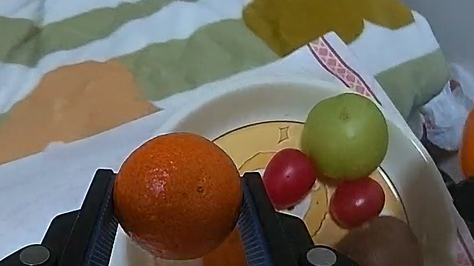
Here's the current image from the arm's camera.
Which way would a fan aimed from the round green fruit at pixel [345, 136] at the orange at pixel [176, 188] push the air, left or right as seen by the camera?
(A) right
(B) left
(B)
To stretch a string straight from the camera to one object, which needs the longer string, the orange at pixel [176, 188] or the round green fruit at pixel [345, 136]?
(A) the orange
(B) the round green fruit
(B)
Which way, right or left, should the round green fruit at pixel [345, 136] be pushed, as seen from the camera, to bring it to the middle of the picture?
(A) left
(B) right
(A)
